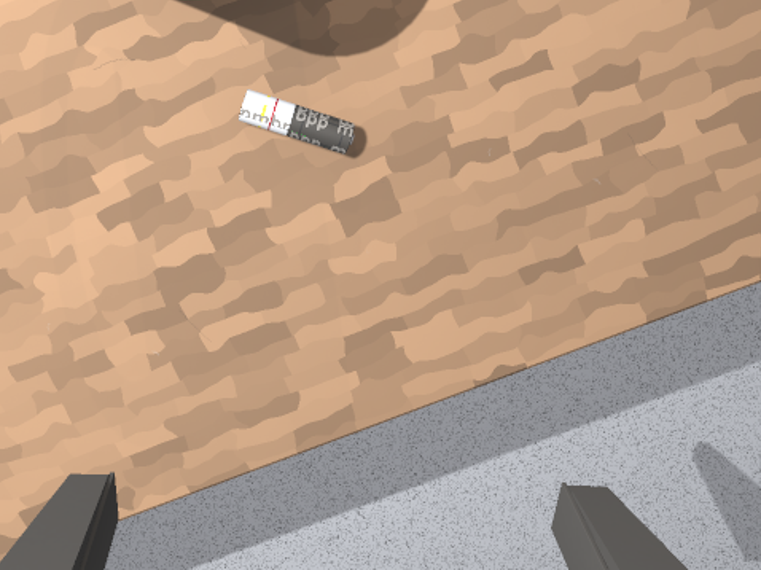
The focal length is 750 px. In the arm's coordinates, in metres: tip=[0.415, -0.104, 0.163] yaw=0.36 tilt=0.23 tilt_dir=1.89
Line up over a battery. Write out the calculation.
Battery: pixel (296, 121)
Spot straight below the gripper: (296, 242)
Gap right in the picture ≈ -0.002 m
Gap up in the picture ≈ 0.055 m
Picture right, in the arm's axes = (cos(yaw), sin(yaw)) = (cos(0.36), sin(0.36)) = (0.936, 0.352)
Picture up, in the arm's axes = (-sin(yaw), cos(yaw)) = (-0.352, 0.936)
Move = gap right × picture right + gap up × picture up = -0.002 × (0.936, 0.352) + 0.055 × (-0.352, 0.936) = (-0.021, 0.051) m
Target = tip + move = (0.415, -0.104) + (-0.021, 0.051) = (0.394, -0.053) m
Distance to move = √((-0.021)² + 0.051²) = 0.055 m
Lined up already (within 0.02 m)? 0.055 ≥ 0.02, so no
